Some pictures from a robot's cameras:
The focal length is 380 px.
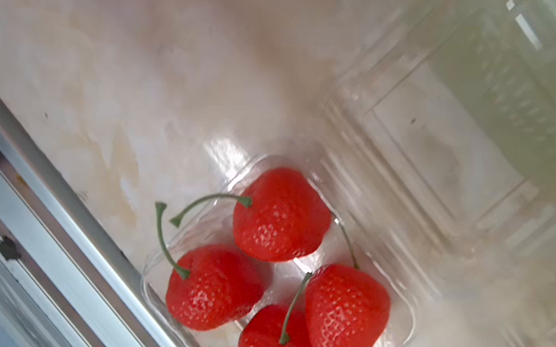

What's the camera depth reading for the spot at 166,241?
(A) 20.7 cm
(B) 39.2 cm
A
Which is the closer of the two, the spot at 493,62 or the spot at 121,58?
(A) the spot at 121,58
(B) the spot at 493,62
B
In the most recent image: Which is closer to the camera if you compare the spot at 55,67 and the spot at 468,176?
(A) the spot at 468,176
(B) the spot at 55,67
A
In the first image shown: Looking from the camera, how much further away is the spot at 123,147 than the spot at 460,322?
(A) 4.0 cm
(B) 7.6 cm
A
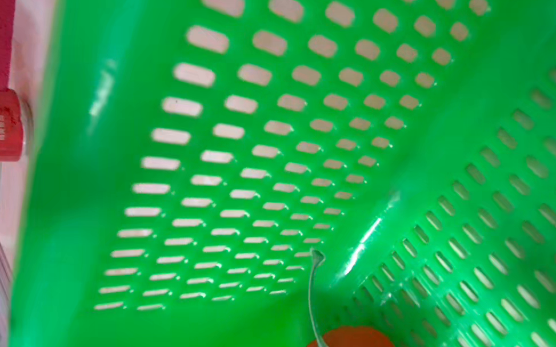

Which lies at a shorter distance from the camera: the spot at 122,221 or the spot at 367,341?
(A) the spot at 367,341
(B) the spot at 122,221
B
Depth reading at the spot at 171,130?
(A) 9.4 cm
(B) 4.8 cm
A
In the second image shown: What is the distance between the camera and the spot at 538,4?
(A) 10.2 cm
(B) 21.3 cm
A
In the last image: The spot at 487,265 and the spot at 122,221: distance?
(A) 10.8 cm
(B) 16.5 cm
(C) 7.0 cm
A
